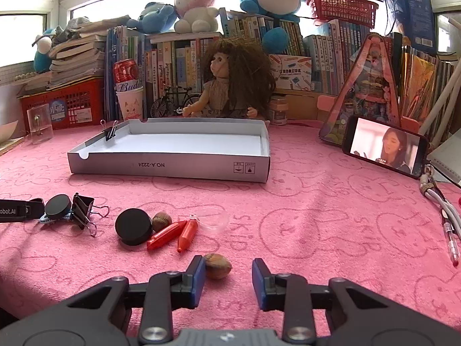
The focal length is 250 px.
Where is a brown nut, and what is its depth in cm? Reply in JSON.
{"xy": [218, 267], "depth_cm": 17.1}
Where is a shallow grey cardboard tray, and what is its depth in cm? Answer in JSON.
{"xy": [235, 142], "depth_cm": 45.6}
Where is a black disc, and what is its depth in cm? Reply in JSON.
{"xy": [133, 222], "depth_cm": 20.9}
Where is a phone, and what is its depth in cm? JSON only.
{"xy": [393, 148], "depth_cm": 37.1}
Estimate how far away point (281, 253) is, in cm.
20.2
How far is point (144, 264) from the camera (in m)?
0.188
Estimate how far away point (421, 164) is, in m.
0.340
